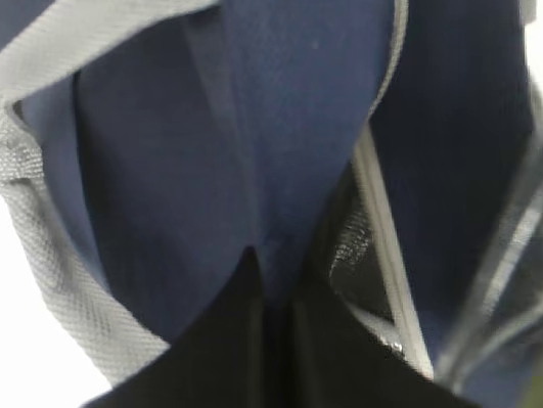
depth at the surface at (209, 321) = 8.4 centimetres
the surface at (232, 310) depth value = 8.8 centimetres
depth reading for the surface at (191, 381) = 6.5 centimetres
